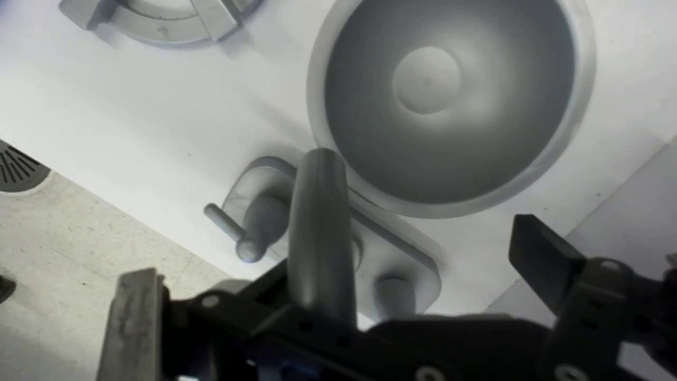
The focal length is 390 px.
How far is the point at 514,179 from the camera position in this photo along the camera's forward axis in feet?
0.800

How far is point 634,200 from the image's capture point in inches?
9.03

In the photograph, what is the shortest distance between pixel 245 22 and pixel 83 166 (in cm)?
15.3

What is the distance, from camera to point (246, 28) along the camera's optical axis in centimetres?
23.1

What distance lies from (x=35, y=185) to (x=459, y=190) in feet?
3.264

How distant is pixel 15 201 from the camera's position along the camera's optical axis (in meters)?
0.994

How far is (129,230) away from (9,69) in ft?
2.787

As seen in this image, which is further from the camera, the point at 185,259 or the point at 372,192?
the point at 185,259

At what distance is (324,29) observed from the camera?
0.730 ft

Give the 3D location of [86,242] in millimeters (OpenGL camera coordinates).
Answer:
(-677, -133, -1034)

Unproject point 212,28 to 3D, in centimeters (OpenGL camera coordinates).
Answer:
(-6.9, 8.9, -21.0)

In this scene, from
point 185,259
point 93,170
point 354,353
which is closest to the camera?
point 354,353

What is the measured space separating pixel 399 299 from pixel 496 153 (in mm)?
114

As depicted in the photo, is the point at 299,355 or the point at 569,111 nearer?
the point at 299,355

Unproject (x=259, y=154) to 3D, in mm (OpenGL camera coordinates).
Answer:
(-54, 25, -258)

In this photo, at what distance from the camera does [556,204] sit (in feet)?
0.844

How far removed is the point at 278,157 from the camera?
0.846ft

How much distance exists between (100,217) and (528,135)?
105.7 centimetres

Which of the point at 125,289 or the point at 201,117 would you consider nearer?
the point at 125,289

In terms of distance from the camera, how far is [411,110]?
248mm

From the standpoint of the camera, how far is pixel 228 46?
0.773ft

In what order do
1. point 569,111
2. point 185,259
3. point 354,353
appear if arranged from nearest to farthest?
point 354,353 < point 569,111 < point 185,259

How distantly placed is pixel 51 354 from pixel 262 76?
1405 millimetres
